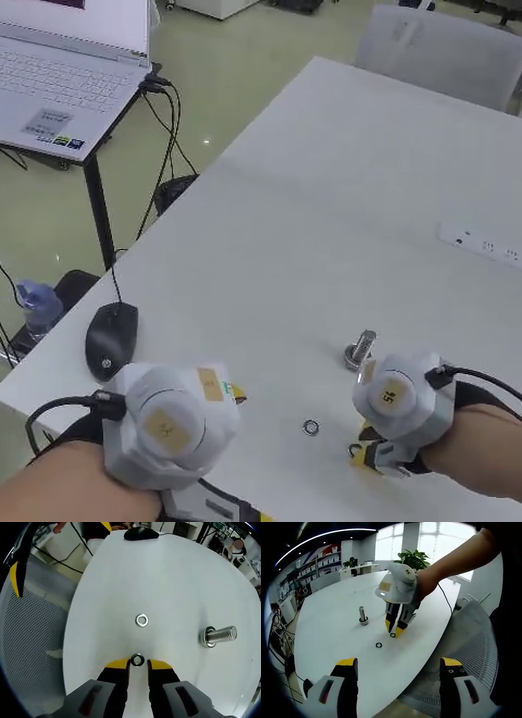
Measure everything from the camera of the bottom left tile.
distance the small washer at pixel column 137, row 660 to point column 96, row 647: 64 millimetres
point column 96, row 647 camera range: 132 millimetres
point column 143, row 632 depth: 134 millimetres
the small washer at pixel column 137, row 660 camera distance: 124 millimetres
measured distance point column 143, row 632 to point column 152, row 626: 17 millimetres
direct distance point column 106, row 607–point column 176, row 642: 122 millimetres
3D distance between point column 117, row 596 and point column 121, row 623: 48 millimetres
